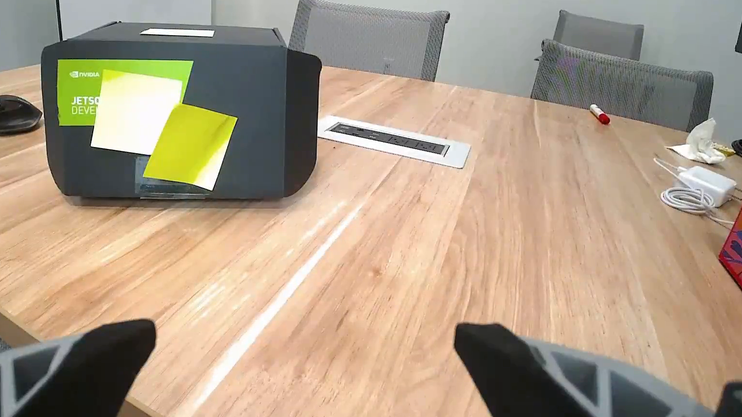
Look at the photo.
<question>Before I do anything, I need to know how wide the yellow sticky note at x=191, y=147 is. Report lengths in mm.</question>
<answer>65 mm</answer>
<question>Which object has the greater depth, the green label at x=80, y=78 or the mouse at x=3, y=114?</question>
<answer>the mouse</answer>
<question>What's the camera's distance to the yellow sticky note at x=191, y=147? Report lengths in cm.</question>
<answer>45.4 cm</answer>
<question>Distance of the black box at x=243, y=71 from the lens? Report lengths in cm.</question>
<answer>45.1 cm</answer>
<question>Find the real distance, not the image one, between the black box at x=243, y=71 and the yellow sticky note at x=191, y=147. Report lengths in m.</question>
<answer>0.089 m</answer>
